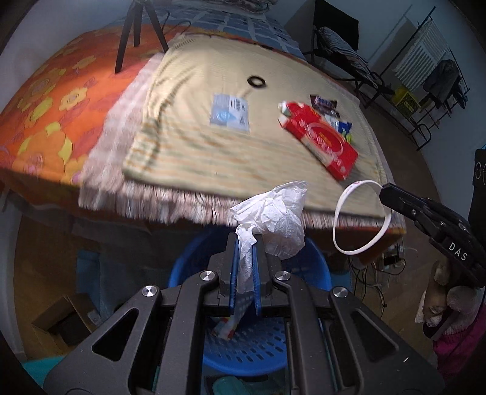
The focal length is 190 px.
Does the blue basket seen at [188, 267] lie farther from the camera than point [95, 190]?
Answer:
yes
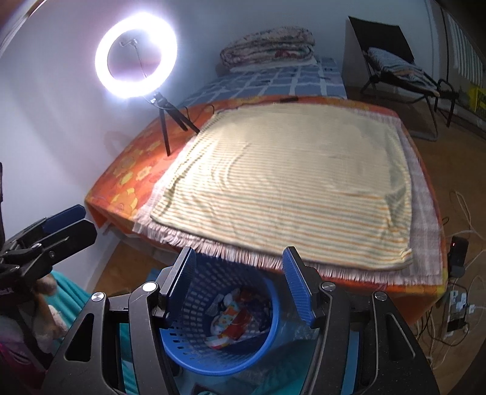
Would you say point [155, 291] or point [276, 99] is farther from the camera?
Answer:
point [276, 99]
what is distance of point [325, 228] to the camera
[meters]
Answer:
approx. 0.271 metres
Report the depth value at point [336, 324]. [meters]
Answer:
approx. 0.051 metres
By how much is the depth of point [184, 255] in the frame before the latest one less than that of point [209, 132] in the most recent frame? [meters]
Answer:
0.333 metres
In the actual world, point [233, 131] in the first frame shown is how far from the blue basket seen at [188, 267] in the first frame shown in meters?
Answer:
approx. 0.197 metres
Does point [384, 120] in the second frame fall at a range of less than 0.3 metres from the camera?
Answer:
no
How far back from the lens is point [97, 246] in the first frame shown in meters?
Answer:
approx. 0.374 metres
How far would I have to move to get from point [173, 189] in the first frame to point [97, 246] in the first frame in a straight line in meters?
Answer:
approx. 0.395 metres
